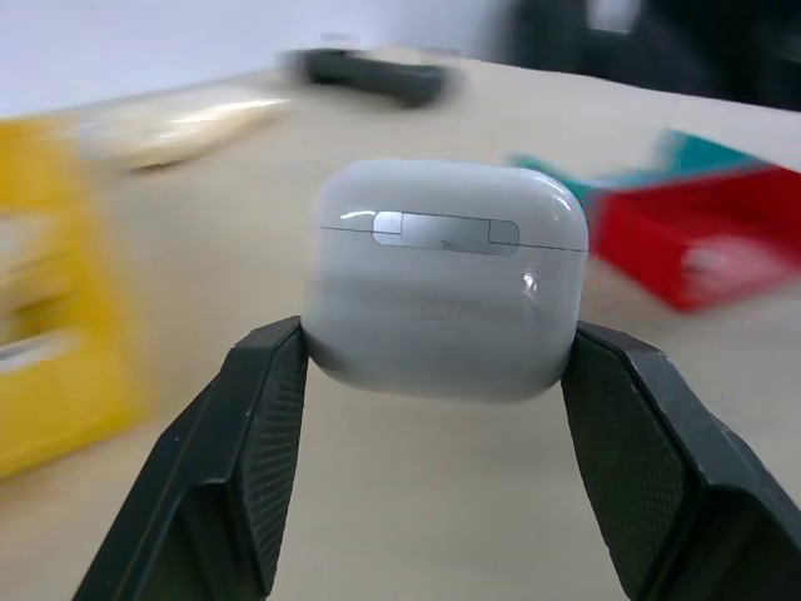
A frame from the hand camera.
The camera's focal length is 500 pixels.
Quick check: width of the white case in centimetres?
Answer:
4.7
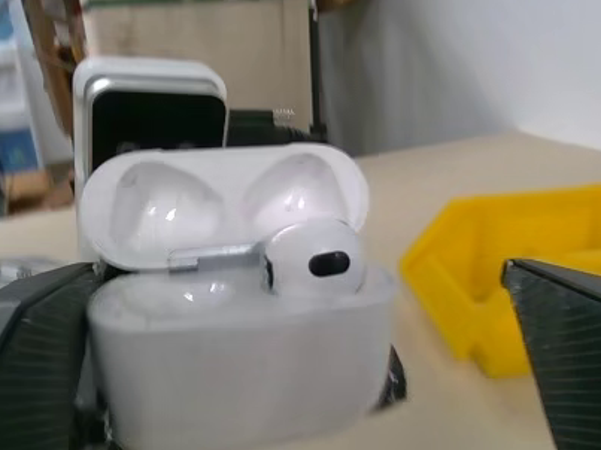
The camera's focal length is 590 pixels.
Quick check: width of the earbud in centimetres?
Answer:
1.6
